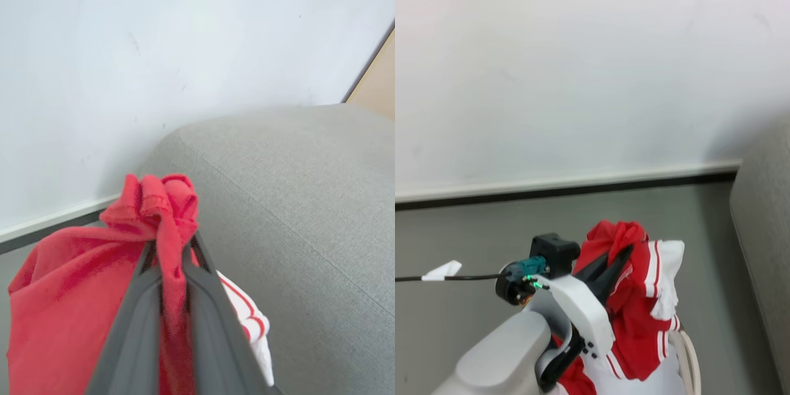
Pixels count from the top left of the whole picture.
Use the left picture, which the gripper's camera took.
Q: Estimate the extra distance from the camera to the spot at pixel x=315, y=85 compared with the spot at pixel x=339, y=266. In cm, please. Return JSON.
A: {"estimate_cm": 80.2}
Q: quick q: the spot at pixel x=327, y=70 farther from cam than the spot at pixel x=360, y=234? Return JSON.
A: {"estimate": true}
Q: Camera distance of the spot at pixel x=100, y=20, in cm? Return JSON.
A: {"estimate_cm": 41.6}
